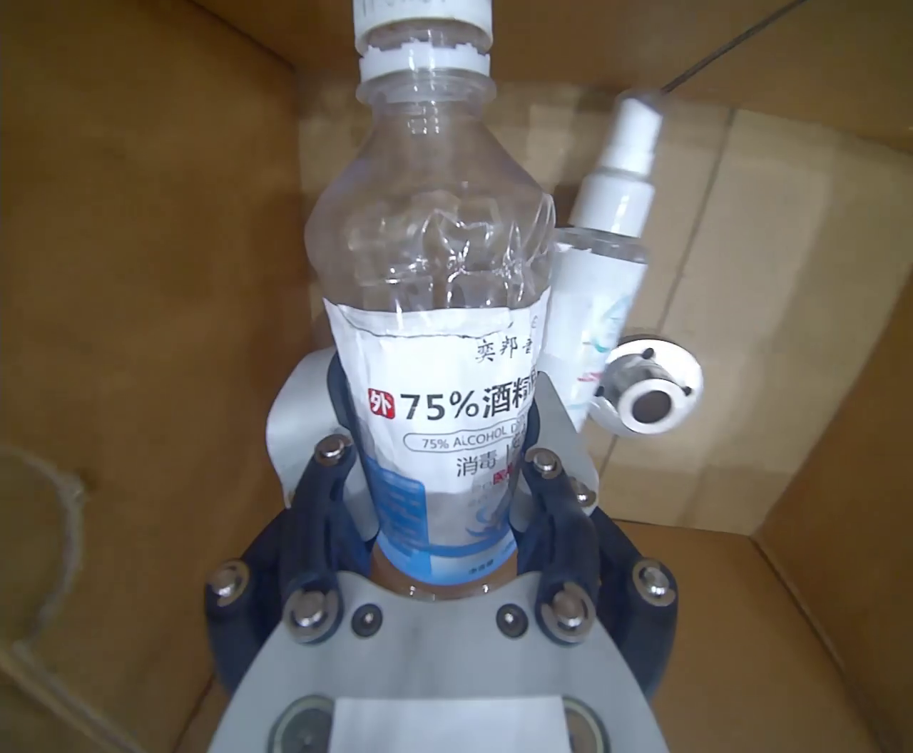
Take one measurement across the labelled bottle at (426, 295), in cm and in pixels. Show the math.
Physical span ≈ 5.3 cm
Edges: (322, 288), (546, 305)
Apparent span = √((546 − 322)² + (305 − 288)²) = 225 px
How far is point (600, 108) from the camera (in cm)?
13.0
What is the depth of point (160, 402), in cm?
9.8
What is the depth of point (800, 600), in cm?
16.9
